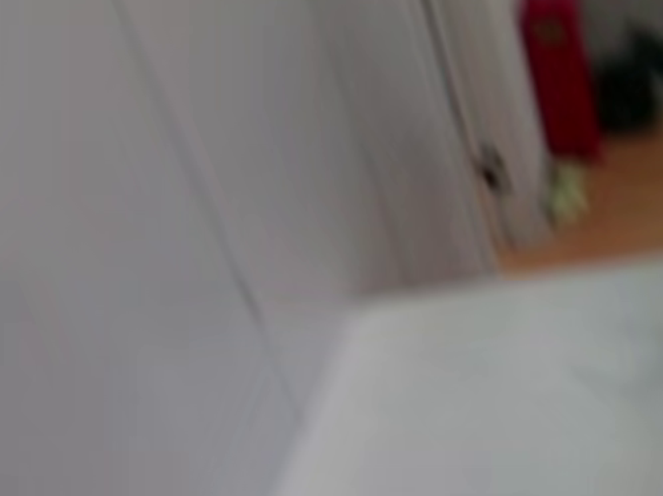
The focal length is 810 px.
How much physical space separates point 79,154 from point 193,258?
0.153 meters

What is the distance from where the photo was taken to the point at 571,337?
2.763ft

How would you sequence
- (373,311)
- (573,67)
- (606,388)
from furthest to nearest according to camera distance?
(573,67) > (373,311) > (606,388)

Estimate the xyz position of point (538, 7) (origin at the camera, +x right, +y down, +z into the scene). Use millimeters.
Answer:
(695, -810, 2742)

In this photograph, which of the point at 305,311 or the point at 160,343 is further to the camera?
the point at 305,311

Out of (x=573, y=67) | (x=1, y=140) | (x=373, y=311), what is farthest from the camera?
(x=573, y=67)

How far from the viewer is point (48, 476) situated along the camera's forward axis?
1.733ft

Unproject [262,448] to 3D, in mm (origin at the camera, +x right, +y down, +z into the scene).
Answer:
(-66, 194, 780)

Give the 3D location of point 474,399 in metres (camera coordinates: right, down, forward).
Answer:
(0.142, 0.151, 0.802)

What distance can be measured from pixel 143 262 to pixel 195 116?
0.582 ft

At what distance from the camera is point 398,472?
2.439 ft

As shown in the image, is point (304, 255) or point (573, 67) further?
point (573, 67)

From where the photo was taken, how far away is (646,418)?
699mm

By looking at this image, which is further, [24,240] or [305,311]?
[305,311]

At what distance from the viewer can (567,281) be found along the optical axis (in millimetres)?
943

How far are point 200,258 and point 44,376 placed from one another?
222mm

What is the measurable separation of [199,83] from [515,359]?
16.72 inches

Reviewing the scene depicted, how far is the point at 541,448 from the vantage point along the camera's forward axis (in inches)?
27.85

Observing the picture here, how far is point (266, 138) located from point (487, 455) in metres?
0.414

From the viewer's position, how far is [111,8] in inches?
26.82

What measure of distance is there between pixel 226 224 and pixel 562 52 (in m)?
2.291

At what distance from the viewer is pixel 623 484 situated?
640 mm

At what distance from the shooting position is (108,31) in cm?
67.2
